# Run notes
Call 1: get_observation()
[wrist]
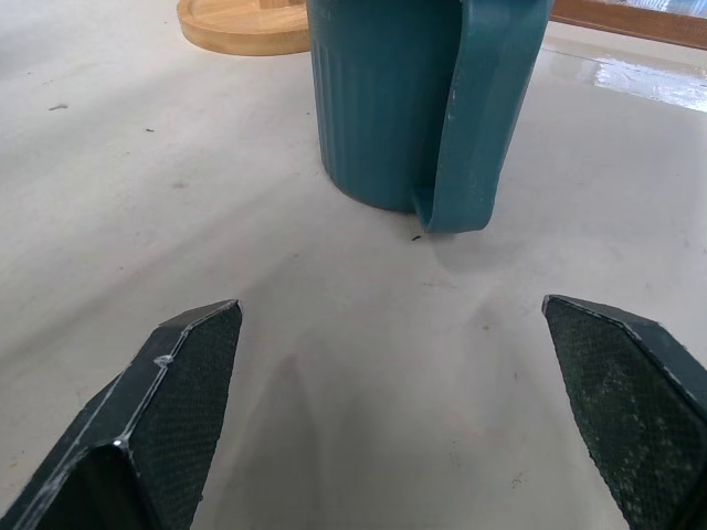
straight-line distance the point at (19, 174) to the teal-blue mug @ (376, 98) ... 15.2 cm
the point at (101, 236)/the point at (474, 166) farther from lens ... the point at (101, 236)
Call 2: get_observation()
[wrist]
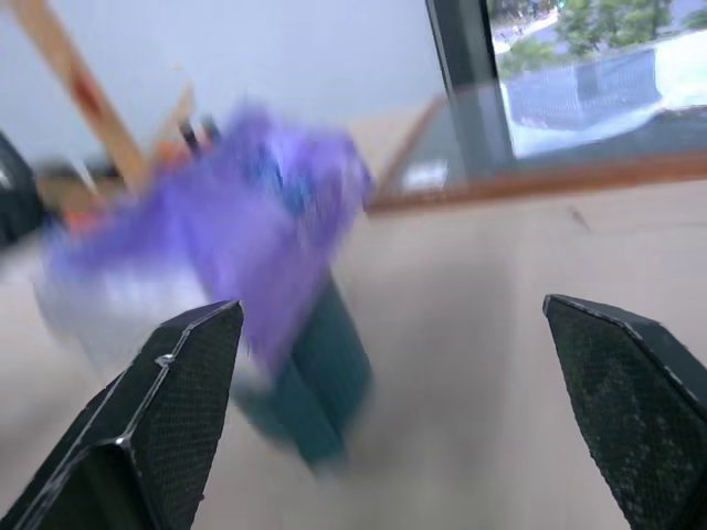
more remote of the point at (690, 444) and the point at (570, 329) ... the point at (570, 329)
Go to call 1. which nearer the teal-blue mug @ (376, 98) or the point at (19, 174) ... the teal-blue mug @ (376, 98)
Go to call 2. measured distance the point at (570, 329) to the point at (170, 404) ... 7.8 cm
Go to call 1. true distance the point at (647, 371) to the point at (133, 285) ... 13.5 cm
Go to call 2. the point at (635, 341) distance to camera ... 7.0 cm
